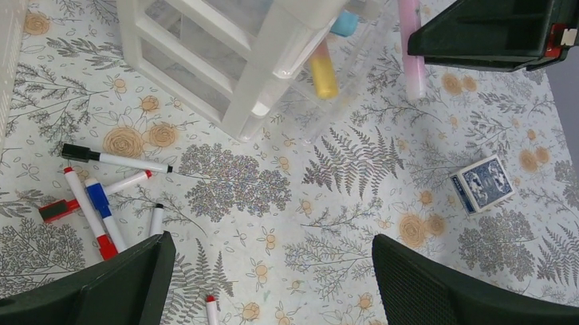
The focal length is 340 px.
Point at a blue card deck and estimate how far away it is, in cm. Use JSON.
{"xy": [484, 187], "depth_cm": 48.8}
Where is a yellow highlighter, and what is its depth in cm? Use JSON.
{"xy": [324, 81], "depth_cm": 34.7}
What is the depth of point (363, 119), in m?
0.471
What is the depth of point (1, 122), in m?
0.318
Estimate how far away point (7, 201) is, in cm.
31.4
